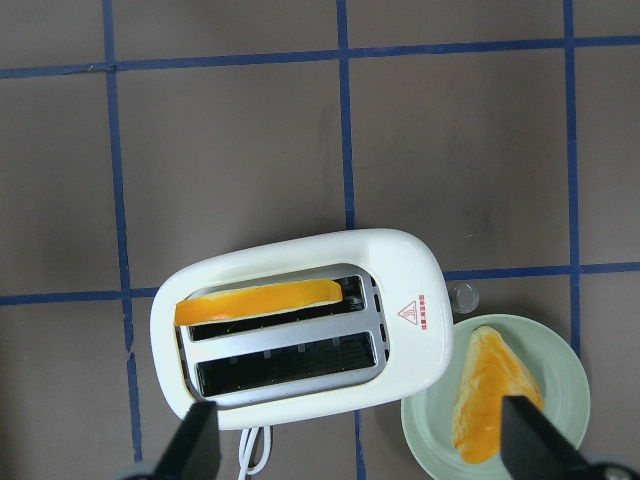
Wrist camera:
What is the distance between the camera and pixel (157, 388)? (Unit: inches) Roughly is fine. Somewhere near 20 in.
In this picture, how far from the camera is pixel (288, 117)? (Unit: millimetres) About 488 mm.
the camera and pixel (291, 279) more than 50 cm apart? No
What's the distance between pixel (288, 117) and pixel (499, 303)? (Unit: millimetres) Close to 303 mm.
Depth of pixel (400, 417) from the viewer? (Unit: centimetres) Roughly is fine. I'd say 51 cm.
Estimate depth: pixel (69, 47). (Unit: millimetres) Approximately 480 mm.
